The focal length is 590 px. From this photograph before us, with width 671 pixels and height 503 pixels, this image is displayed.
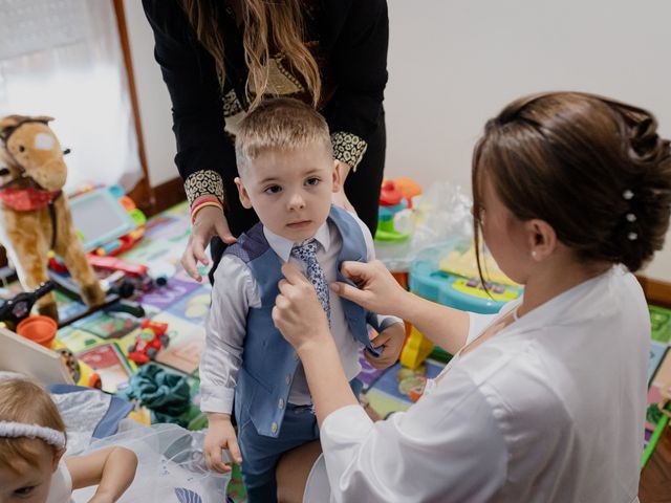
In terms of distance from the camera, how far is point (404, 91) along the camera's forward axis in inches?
107

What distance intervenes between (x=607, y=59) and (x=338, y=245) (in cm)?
166

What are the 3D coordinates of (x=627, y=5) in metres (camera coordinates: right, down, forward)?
(1.04, -0.88, 2.10)

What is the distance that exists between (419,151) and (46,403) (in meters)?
2.12

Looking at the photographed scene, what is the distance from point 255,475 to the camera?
1229 millimetres

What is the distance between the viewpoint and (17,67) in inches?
94.3

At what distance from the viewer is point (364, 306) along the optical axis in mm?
1046

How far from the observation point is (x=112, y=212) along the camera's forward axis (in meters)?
2.77

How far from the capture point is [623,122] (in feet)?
2.10

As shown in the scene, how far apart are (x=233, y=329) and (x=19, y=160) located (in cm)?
144

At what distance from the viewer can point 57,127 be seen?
2.63 metres

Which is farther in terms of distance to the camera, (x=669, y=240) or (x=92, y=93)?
(x=92, y=93)

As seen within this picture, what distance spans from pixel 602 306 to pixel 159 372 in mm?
1485

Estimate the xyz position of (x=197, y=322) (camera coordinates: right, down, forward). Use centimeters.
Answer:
(-55, 28, 232)

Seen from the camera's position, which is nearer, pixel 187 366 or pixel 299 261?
pixel 299 261

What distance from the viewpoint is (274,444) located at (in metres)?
1.18

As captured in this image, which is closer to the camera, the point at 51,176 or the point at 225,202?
the point at 225,202

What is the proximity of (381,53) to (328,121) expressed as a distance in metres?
0.17

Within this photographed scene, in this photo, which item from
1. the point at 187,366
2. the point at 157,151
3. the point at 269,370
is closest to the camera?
the point at 269,370

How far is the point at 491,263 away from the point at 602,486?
1375mm

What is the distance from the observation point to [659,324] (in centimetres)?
224

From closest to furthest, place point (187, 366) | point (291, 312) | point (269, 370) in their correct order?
point (291, 312), point (269, 370), point (187, 366)

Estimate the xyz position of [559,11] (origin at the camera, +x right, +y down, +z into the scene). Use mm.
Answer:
(850, -914, 2229)
